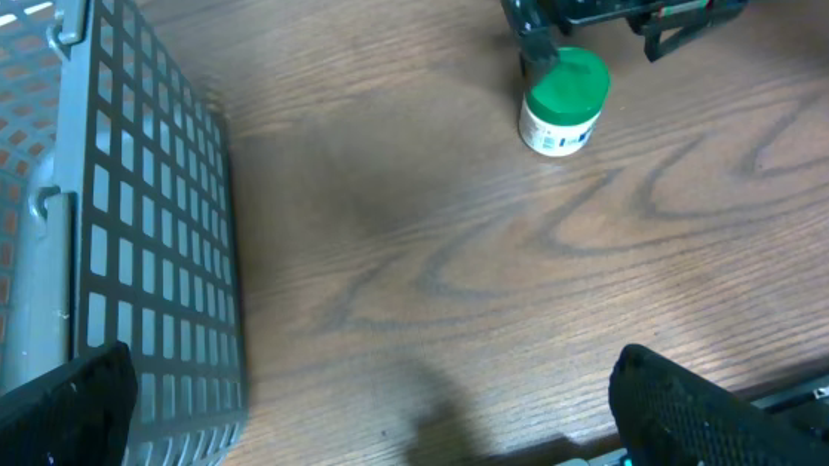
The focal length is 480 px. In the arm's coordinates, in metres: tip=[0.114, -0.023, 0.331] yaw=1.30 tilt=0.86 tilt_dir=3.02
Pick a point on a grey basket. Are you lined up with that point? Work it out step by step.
Grey basket: at (65, 250)
Spot straight below the gripper: (443, 393)
Offset right in the picture: about -0.141 m
Offset up in the picture: about 0.051 m
Picture right, in the arm's axes = (cos(yaw), sin(yaw)) = (cos(1.30), sin(1.30)) = (0.267, 0.964)
Picture up, in the arm's axes = (-sin(yaw), cos(yaw)) = (-0.964, 0.267)
Move = offset right * picture right + offset up * picture up = -0.141 * (0.267, 0.964) + 0.051 * (-0.964, 0.267) = (-0.087, -0.122) m
Goal = tip + move = (0.114, -0.023) + (-0.087, -0.122) = (0.027, -0.145) m
Length of the move = sqrt((-0.087)^2 + (-0.122)^2) = 0.150 m
Lined up (within 0.02 m)? 0.150 >= 0.02, so no
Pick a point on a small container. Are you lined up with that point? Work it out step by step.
Small container: at (564, 103)
Spot straight below the gripper: (443, 393)
Offset right in the picture: about 0.110 m
Offset up in the picture: about 0.214 m
Picture right, in the arm's axes = (cos(yaw), sin(yaw)) = (cos(1.30), sin(1.30)) = (0.267, 0.964)
Picture up, in the arm's axes = (-sin(yaw), cos(yaw)) = (-0.964, 0.267)
Move = offset right * picture right + offset up * picture up = 0.110 * (0.267, 0.964) + 0.214 * (-0.964, 0.267) = (-0.177, 0.163) m
Goal = tip + move = (0.114, -0.023) + (-0.177, 0.163) = (-0.063, 0.140) m
Length of the move = sqrt((-0.177)^2 + 0.163^2) = 0.241 m
Lined up (within 0.02 m)? 0.241 >= 0.02, so no
